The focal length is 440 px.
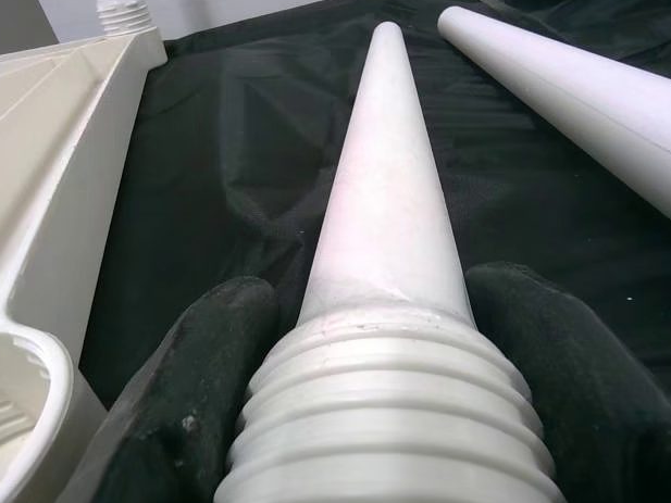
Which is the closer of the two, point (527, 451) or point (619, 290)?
point (527, 451)

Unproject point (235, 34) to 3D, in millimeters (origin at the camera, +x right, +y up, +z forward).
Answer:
(-116, 252, 503)

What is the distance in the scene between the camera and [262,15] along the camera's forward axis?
1.692ft

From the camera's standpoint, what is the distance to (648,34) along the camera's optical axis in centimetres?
29.7

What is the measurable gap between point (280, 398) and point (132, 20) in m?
0.492

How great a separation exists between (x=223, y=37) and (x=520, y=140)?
420 mm

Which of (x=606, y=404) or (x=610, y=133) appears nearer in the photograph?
(x=606, y=404)

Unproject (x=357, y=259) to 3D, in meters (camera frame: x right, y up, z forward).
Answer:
(0.004, -0.002, 0.090)

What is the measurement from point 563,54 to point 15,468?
0.730 ft

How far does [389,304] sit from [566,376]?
0.028 meters

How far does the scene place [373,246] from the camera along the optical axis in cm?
9.2

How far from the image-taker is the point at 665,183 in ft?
0.402

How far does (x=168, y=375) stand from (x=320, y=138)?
0.594 feet

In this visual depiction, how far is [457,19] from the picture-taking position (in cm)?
31.2

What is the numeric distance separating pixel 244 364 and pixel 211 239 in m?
0.110

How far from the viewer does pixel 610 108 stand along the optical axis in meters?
0.147

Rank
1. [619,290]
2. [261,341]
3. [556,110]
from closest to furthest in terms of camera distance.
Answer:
[261,341]
[619,290]
[556,110]

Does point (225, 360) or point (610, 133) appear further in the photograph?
point (610, 133)

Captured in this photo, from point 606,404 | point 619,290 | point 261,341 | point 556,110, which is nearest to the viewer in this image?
point 606,404

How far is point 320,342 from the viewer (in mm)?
66

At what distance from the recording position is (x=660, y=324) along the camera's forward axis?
0.108 m

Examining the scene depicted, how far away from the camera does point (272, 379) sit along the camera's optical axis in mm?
65

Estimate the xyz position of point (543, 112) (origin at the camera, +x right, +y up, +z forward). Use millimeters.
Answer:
(92, 61, 193)
